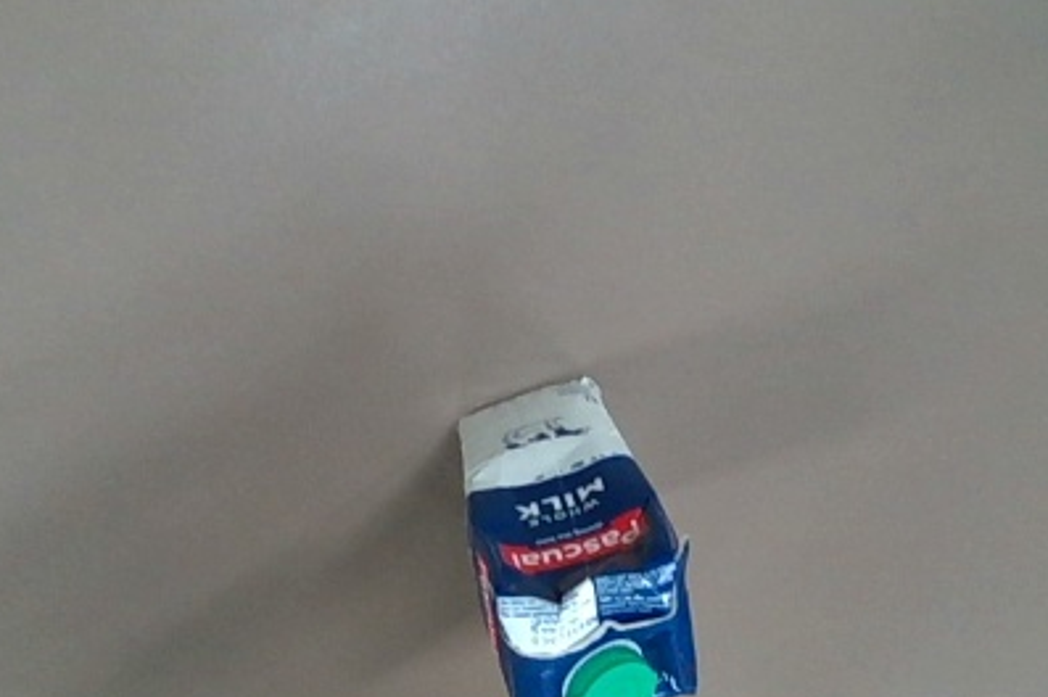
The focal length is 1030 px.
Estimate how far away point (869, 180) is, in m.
0.507
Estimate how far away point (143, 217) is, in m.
0.470
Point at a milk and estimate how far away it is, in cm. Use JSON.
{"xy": [571, 571], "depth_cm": 35.1}
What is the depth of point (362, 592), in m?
0.546
